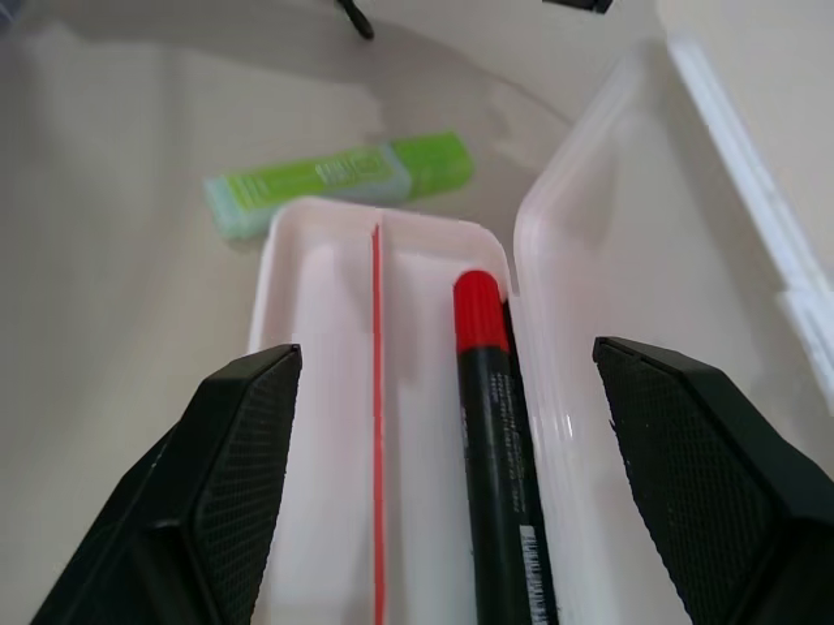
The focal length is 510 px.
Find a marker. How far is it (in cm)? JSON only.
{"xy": [502, 431], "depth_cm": 15.5}
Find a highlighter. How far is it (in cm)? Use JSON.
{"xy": [345, 180], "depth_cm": 20.0}
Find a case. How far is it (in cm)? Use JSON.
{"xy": [587, 261], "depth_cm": 15.7}
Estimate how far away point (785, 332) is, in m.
0.092
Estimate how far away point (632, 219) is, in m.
0.138
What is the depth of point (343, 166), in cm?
20.3
